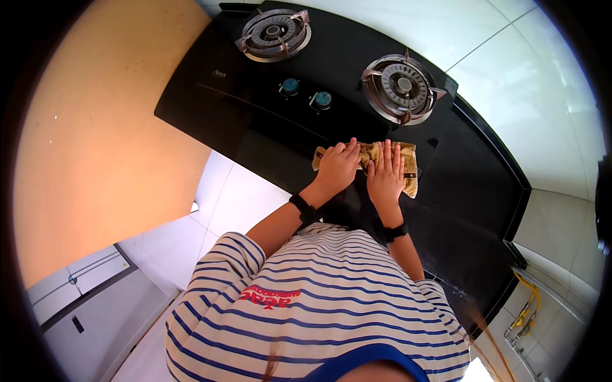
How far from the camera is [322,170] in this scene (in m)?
0.426

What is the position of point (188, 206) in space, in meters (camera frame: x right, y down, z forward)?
(-0.963, 0.015, 1.305)

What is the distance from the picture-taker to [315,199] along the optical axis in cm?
40.9

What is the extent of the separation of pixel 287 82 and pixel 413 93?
0.335 metres

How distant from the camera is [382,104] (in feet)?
1.412

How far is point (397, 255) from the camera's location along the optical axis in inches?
16.04

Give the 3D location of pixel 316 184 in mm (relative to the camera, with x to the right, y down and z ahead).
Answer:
(10, -44, 417)

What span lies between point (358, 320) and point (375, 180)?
341 mm

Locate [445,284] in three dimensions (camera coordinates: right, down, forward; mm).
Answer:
(530, 316, 600)

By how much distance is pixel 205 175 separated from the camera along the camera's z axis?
1335 mm

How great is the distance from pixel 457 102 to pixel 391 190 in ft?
1.510

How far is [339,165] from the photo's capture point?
1.337 ft

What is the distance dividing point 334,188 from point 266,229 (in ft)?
0.543

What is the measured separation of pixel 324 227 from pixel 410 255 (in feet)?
0.833

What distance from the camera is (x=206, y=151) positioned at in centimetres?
111.8

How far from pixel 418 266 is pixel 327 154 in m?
0.337

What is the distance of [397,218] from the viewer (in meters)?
0.423

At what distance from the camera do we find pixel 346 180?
427 mm
